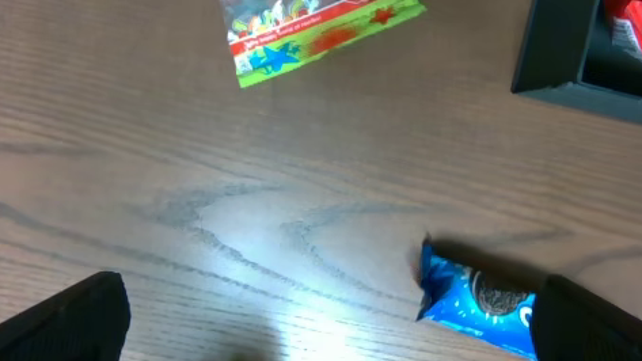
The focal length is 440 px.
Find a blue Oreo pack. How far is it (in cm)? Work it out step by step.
Location: (478, 306)
Opposite edges: (468, 335), (489, 276)
Apparent span = √((489 − 468)² + (335 − 276)²) = 63 px
True span ≈ 4.4 cm
Depth = focal length × true span ÷ apparent span = 440 × 4.4 ÷ 63 = 30.7 cm
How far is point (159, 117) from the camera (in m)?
0.330
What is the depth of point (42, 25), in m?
0.326
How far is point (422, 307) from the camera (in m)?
0.316
